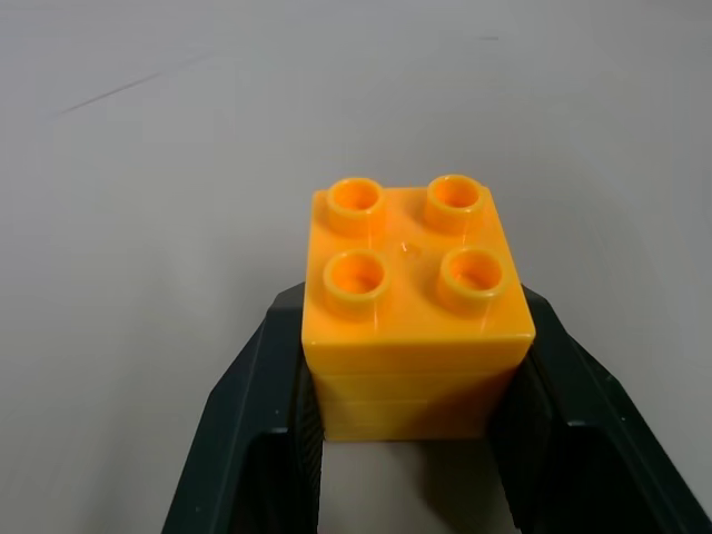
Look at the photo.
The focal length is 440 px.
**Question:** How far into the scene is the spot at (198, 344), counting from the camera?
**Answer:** 0.103 m

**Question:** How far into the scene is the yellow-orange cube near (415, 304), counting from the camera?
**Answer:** 0.065 m

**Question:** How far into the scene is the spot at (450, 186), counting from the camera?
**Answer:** 0.078 m

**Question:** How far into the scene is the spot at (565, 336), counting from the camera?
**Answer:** 0.068 m

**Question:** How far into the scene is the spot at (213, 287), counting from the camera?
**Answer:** 0.113 m

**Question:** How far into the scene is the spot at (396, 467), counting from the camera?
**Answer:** 0.079 m

